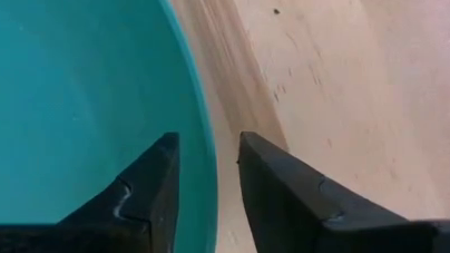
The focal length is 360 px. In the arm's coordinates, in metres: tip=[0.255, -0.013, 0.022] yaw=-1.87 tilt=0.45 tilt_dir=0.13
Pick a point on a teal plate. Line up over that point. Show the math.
Teal plate: at (16, 78)
Going straight down, the gripper lands at: (230, 137)
Error right in the picture ~ -0.090 m
Error up in the picture ~ 0.024 m
Picture right, in the arm's axes = (cos(yaw), sin(yaw)) = (cos(-1.87), sin(-1.87)) = (-0.295, -0.956)
Picture up, in the arm's axes = (-sin(yaw), cos(yaw)) = (0.956, -0.295)
Move = error right * picture right + error up * picture up = -0.090 * (-0.295, -0.956) + 0.024 * (0.956, -0.295) = (0.049, 0.079) m
New position = tip + move = (0.255, -0.013) + (0.049, 0.079) = (0.304, 0.066) m
Length of the move = sqrt(0.049**2 + 0.079**2) = 0.093 m
Lined up already (within 0.02 m)? 0.093 >= 0.02, so no
